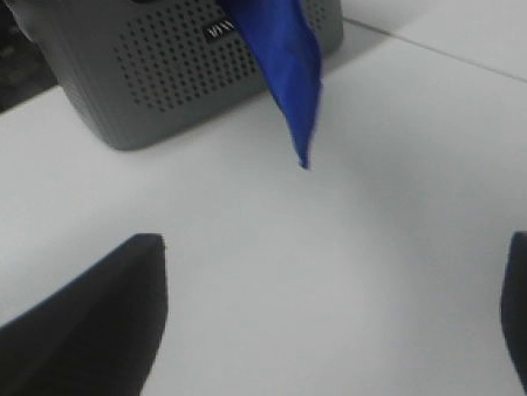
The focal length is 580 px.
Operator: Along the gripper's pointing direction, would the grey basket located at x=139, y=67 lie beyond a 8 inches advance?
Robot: yes
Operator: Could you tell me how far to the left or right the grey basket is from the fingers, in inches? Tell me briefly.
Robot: My estimate is 6.1 inches left.
